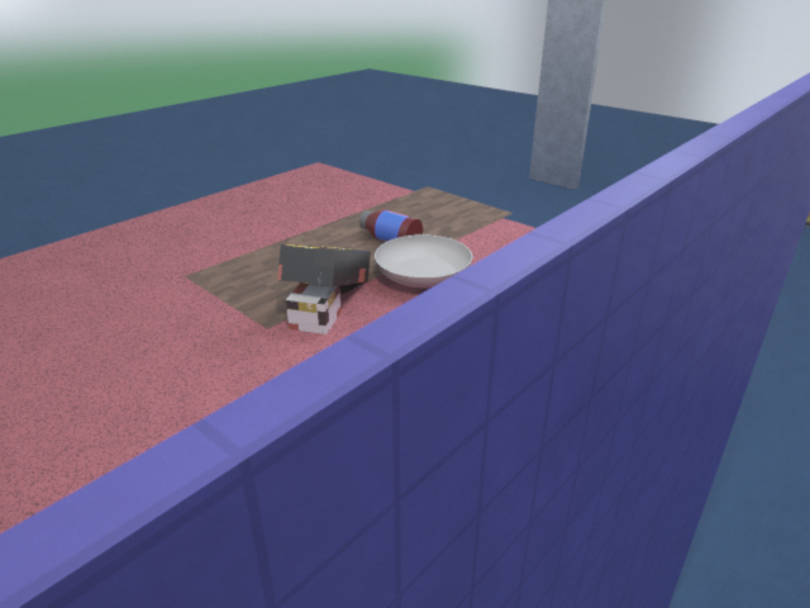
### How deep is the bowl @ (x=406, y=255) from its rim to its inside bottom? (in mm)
Roughly 28 millimetres.

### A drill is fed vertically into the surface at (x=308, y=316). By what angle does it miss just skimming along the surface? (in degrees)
Roughly 0°.

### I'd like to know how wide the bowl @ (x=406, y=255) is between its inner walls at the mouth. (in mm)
Roughly 137 millimetres.

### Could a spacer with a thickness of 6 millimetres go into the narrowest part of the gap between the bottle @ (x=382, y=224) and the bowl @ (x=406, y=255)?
Yes.

